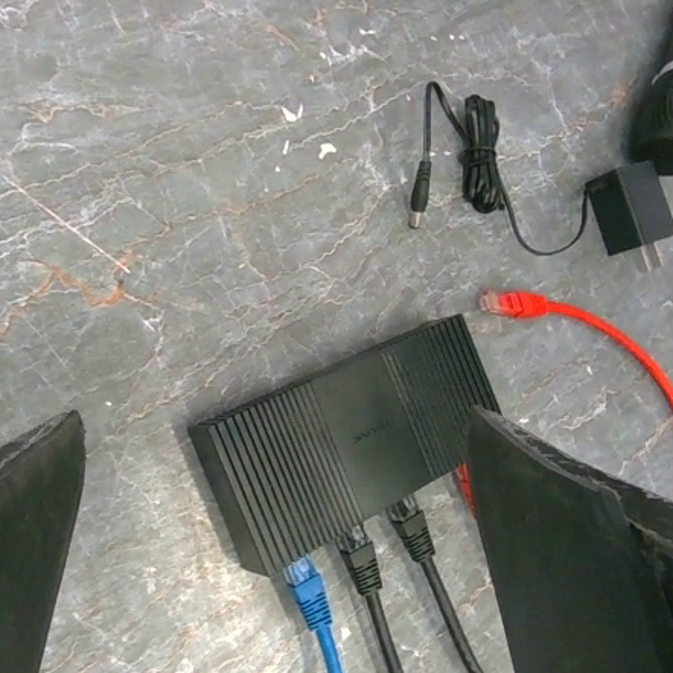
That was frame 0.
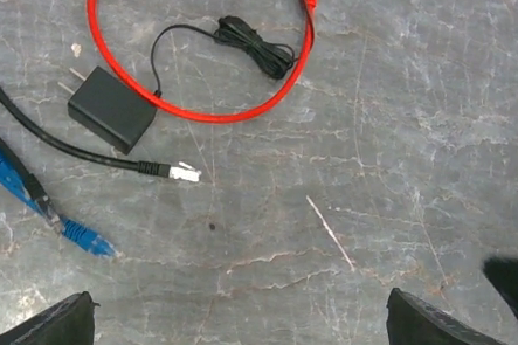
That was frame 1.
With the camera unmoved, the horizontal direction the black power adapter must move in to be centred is right.
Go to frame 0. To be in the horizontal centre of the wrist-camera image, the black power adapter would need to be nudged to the left.
